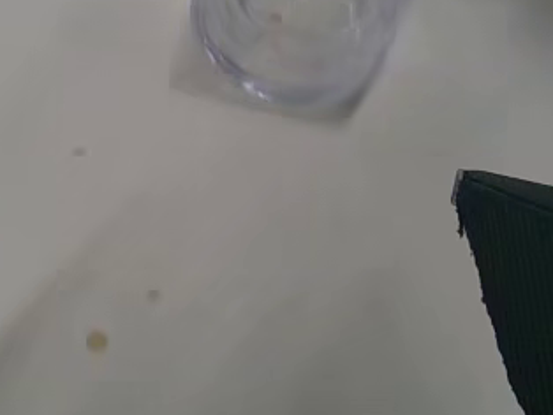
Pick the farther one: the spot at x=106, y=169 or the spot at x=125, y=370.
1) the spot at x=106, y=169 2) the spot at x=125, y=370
1)

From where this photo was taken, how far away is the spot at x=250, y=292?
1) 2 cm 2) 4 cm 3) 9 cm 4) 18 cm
4)

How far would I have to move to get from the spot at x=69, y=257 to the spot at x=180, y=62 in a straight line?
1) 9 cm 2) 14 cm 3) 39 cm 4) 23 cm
1)

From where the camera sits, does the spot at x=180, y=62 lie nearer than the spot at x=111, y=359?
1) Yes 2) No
2)

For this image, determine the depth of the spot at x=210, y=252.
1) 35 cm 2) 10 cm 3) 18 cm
3)

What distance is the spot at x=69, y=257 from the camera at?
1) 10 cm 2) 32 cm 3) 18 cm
3)

